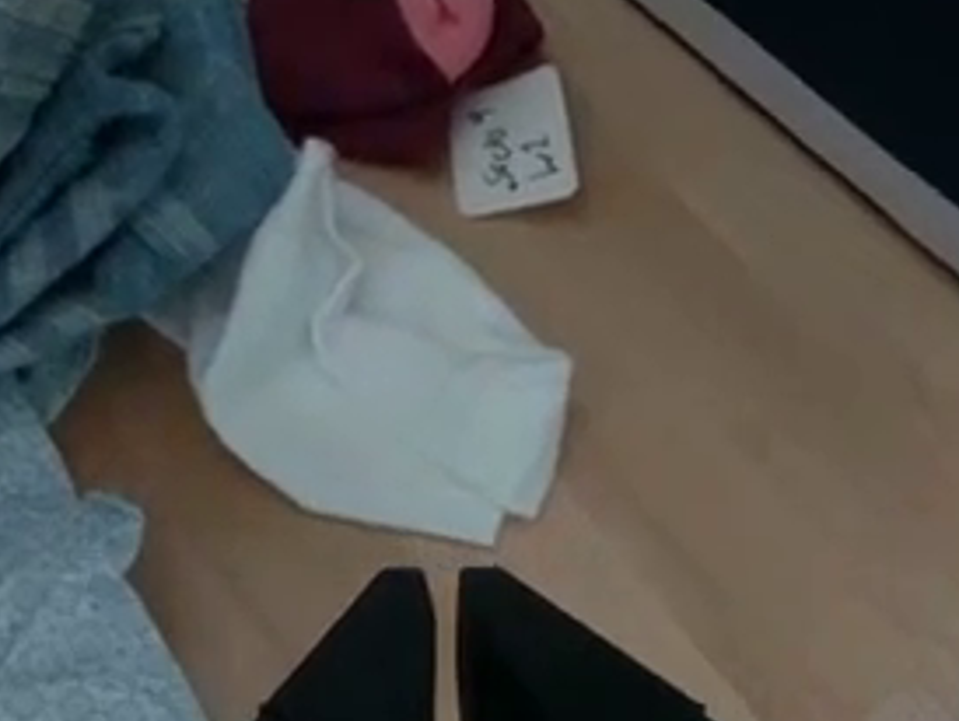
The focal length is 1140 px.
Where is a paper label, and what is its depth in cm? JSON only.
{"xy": [516, 145], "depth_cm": 34.5}
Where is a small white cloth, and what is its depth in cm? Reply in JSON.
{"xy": [379, 376], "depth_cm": 29.8}
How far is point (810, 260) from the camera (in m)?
0.33
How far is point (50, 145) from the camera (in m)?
0.25
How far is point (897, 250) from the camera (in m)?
0.33
